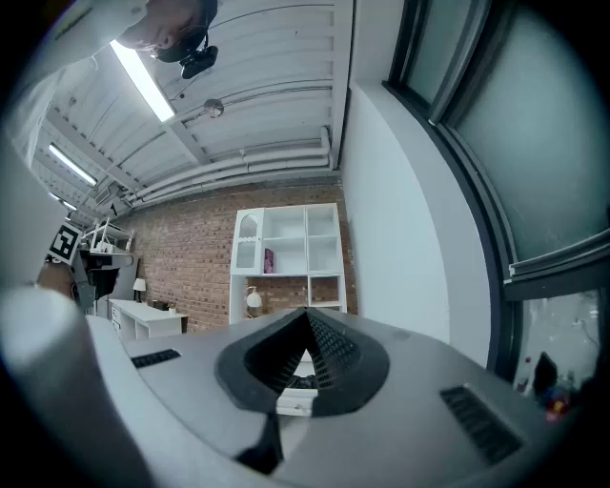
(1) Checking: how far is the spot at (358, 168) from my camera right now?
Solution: 112.5 centimeters
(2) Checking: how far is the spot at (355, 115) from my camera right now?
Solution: 98.5 centimeters
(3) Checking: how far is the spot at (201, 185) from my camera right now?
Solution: 184.3 centimeters
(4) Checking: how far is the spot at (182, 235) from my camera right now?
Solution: 179.2 centimeters
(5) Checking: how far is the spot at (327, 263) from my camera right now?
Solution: 144.7 centimeters
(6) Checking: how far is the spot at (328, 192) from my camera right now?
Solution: 180.8 centimeters
